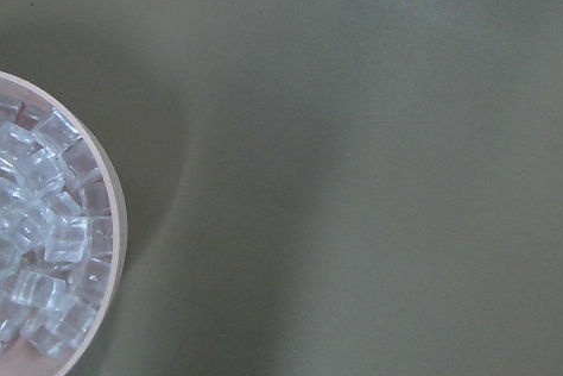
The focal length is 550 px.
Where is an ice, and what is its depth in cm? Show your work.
Pixel: (54, 131)
Endpoints: (43, 120), (68, 147)
Span in the image = √((68 - 43)² + (147 - 120)²) = 37 px
True span ≈ 2.2 cm
Depth = focal length · true span / span in the image = 550 · 2.2 / 37 = 32.7 cm
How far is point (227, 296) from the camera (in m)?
0.385
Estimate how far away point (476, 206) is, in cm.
37.2
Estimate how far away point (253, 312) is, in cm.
38.2
